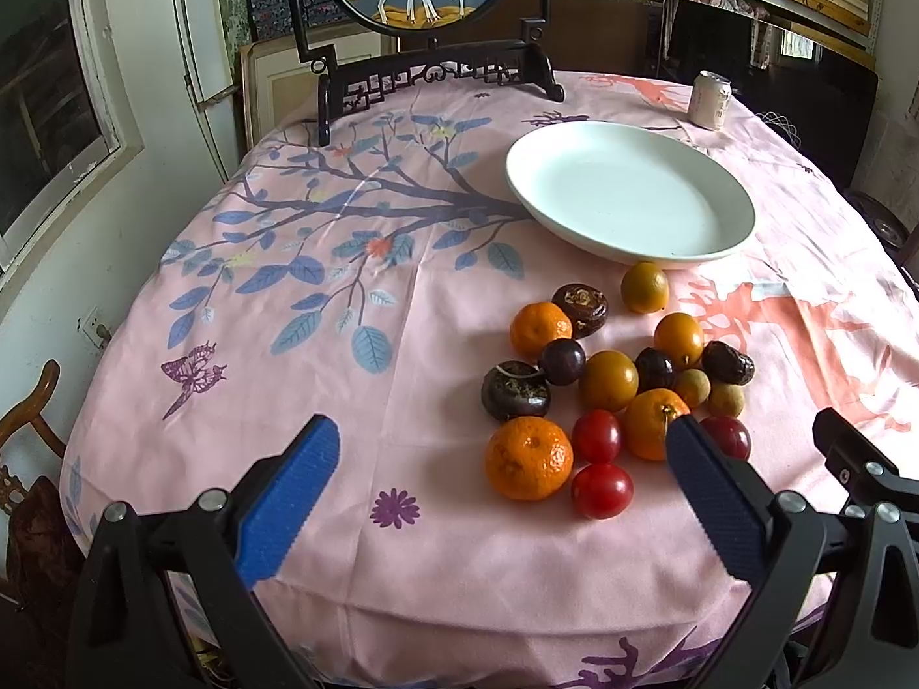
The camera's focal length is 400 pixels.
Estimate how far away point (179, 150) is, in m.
0.979
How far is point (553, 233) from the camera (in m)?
0.350
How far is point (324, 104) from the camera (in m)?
0.490
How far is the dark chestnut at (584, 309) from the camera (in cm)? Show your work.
Actual span ≈ 3.8 cm
Edges: (569, 284), (597, 330)
Span in the image = √((597 - 569)² + (330 - 284)²) = 54 px
Distance from the camera = focal length × actual span / span in the image = 400 × 3.8 / 54 = 28.1 cm
